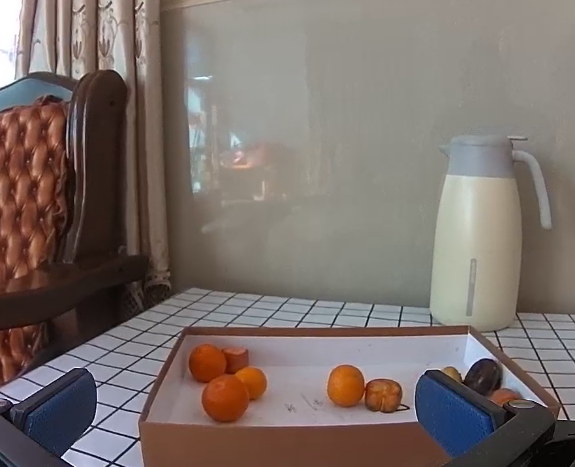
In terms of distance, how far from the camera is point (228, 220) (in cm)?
90.2

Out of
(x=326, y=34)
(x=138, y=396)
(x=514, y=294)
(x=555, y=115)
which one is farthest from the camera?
(x=326, y=34)

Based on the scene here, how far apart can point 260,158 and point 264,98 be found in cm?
10.9

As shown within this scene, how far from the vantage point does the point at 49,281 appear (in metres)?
0.64

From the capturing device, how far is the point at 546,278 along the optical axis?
74.8cm

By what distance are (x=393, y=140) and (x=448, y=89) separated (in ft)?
0.42

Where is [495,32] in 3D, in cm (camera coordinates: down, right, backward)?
(-34.1, 35.5, -72.6)

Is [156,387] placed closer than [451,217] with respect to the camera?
Yes

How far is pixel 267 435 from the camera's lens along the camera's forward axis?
1.069 ft

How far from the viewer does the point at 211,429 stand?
32.5 cm

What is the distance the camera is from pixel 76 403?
11.4cm

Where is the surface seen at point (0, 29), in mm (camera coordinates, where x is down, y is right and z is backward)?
(-613, -826, -1166)

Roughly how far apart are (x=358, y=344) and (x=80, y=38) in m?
0.77

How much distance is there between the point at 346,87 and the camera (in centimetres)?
81.3

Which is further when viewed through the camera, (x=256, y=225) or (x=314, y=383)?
(x=256, y=225)

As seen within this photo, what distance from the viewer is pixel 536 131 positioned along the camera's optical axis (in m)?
0.73

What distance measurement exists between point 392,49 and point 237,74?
0.28 m

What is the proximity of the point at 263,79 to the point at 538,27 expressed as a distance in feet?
1.64

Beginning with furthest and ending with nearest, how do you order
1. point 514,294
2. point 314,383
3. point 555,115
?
point 555,115 → point 514,294 → point 314,383

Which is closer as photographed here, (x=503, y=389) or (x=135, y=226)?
(x=503, y=389)

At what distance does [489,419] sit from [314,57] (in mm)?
803

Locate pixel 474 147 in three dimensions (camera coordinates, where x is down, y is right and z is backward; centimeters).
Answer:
(-12.0, 26.1, -63.9)

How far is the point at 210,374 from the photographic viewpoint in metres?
0.49
